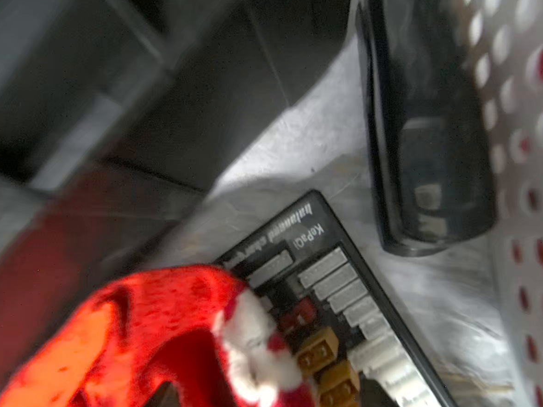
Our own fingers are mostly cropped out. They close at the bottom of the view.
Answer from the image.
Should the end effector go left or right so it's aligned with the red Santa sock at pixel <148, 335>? left
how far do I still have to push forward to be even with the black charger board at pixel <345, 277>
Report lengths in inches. roughly 1.5 inches
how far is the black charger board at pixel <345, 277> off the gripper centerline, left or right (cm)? right 2.8 centimeters
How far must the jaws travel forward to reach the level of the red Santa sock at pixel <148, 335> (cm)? roughly 2.0 centimeters
